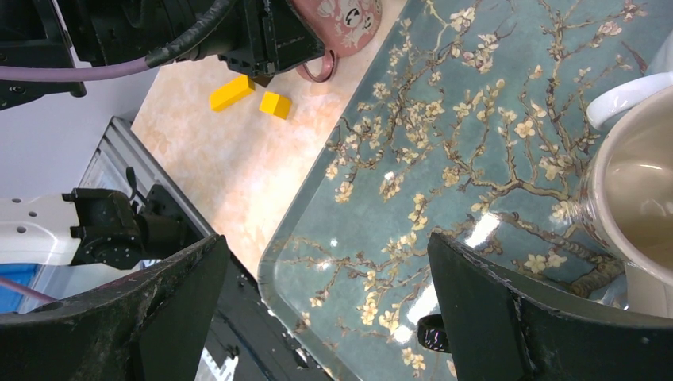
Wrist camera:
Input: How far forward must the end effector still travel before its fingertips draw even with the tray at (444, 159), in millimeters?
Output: 154 millimeters from the fingertips.
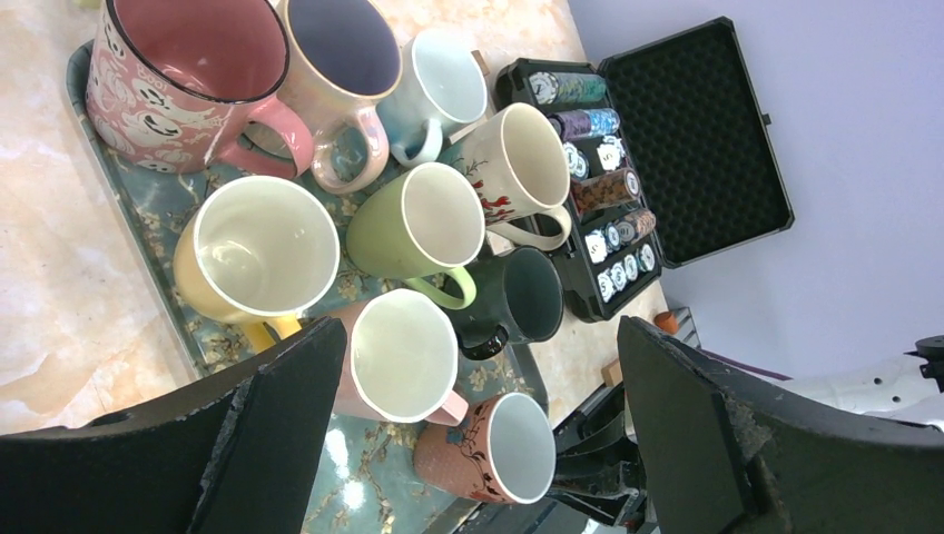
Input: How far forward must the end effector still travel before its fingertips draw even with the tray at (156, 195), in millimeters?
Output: 164 millimeters from the fingertips.
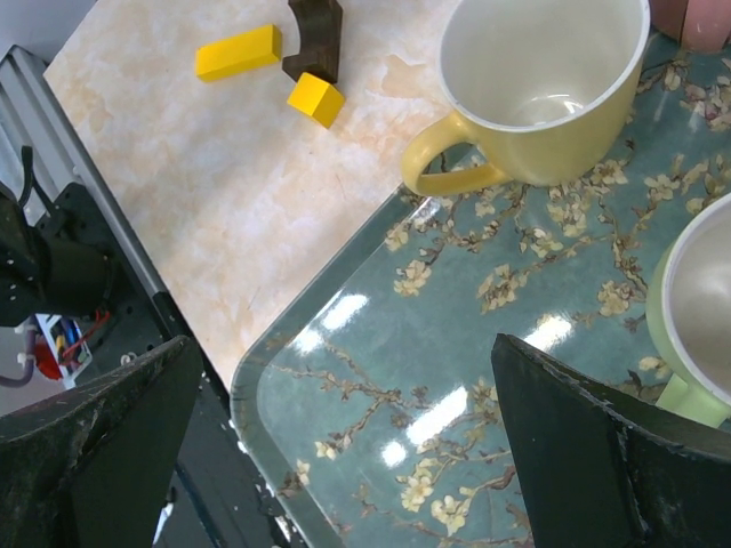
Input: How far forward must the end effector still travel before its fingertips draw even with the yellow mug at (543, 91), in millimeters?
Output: 176 millimeters from the fingertips.
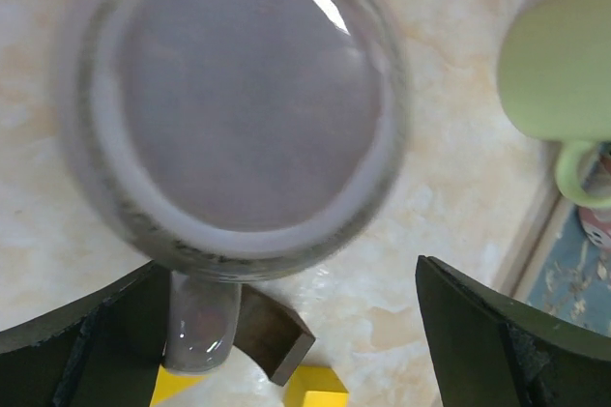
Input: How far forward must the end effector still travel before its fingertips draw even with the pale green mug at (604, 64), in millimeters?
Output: 90 millimeters from the fingertips.
